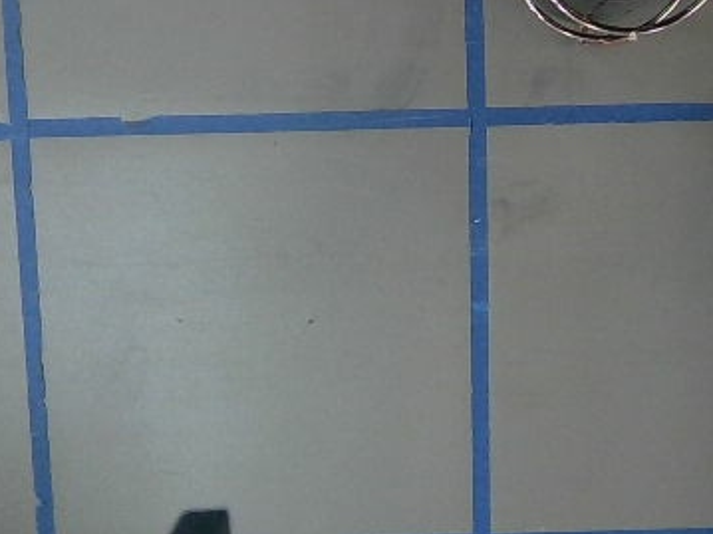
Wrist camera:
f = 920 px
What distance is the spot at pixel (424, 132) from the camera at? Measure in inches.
19.0 inches

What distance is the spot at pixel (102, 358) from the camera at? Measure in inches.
20.6 inches

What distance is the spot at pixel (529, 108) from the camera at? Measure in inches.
18.7 inches

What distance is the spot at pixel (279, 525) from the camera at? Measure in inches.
21.1 inches

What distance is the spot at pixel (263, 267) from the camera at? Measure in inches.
19.9 inches

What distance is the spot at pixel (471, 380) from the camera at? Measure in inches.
20.0 inches

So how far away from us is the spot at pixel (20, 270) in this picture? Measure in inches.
20.4 inches

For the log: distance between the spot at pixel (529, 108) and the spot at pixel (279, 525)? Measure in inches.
10.6 inches

